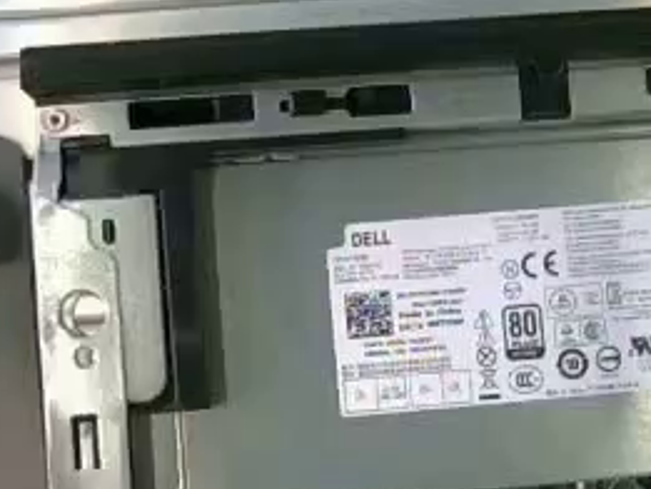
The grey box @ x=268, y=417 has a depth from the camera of twenty-two centimetres.
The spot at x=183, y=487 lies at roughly twenty-one centimetres from the camera.
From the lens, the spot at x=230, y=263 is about twenty-two centimetres away.
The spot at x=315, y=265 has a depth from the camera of twenty-two centimetres.
